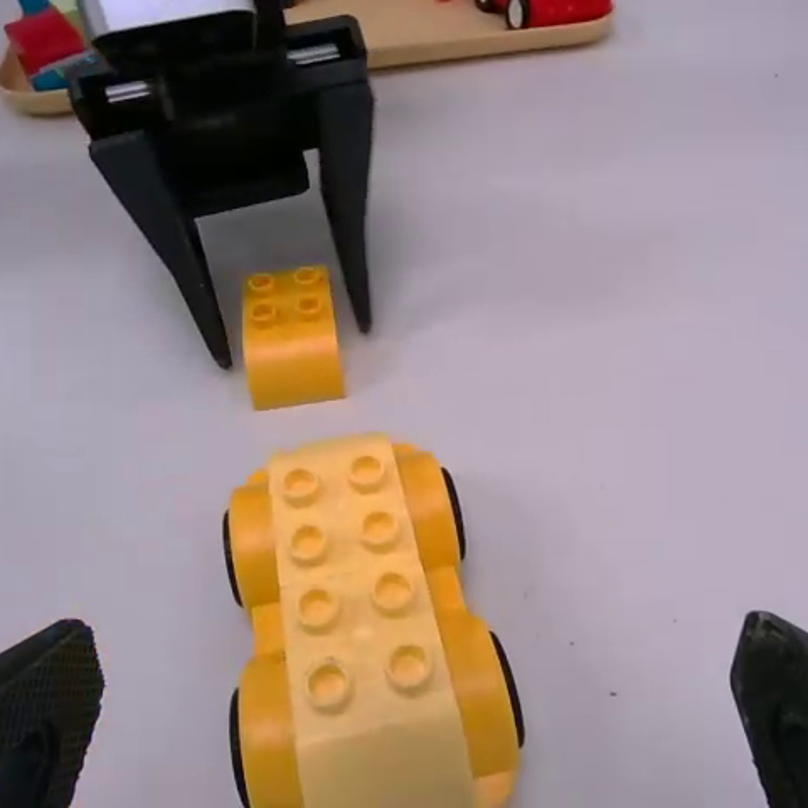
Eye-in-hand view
**Question:** Could you work out the full three-part move from my fingertips to the yellow plastic block at (290, 320)?
**Answer:** Left by 4.2cm; up by 0.3cm; forward by 14.4cm.

